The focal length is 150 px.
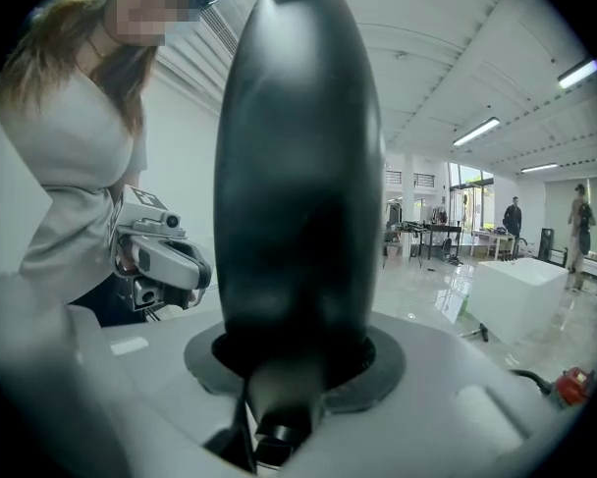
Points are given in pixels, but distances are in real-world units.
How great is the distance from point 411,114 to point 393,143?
3.727 ft

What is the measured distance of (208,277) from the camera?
12.7 cm

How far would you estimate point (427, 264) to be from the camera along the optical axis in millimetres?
2497

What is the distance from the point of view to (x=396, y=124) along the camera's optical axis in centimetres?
202.1

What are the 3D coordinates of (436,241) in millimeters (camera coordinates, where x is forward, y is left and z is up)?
(2781, -3290, -106)

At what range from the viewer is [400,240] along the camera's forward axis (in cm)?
321.1

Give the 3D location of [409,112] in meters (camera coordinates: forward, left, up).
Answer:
(1.624, -1.868, 2.097)

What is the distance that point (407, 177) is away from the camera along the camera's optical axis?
2.76 metres

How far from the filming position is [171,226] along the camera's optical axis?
0.18 meters

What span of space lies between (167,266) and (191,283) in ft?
0.09

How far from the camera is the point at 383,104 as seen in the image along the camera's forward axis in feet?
5.29

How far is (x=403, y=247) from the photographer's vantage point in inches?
121.69

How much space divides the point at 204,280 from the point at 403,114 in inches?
128.72

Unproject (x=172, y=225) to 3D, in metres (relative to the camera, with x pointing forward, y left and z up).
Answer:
(0.179, 0.185, 0.018)

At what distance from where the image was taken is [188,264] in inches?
4.46
